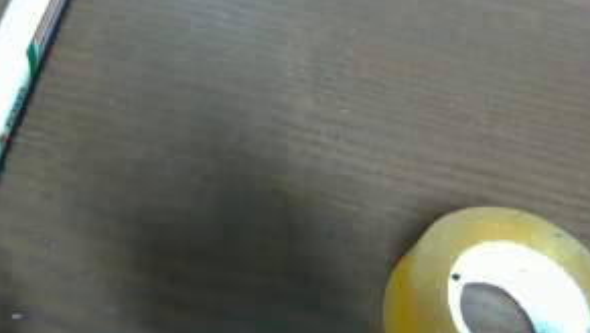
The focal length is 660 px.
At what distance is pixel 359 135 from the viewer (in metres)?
0.207

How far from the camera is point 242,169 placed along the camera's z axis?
0.191 m

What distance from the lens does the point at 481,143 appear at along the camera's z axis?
0.705ft

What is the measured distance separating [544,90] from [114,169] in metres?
0.144

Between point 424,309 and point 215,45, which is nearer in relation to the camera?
point 424,309

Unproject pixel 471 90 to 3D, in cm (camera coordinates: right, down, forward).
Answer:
(5.6, -2.5, 22.5)

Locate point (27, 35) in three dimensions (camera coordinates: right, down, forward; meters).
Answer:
(-0.079, -0.039, 0.185)

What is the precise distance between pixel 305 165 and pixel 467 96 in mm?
63

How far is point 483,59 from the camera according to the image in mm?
234

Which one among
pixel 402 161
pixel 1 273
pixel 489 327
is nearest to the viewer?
pixel 1 273

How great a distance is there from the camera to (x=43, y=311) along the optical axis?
0.518ft

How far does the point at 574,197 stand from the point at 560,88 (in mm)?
42

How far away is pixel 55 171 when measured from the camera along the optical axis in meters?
0.177

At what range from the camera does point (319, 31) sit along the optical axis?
8.85 inches

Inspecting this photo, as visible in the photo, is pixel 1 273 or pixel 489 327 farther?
pixel 489 327

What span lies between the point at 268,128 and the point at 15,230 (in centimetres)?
7.9

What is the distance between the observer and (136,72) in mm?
200

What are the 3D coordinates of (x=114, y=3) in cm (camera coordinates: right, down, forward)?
(-6.1, -5.5, 21.2)

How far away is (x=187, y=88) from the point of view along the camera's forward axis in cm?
20.1

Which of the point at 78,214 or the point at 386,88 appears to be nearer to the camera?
the point at 78,214

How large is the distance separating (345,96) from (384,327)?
0.073 m

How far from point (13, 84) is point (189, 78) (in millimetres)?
54

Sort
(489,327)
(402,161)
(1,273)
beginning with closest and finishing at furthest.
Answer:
(1,273) < (489,327) < (402,161)
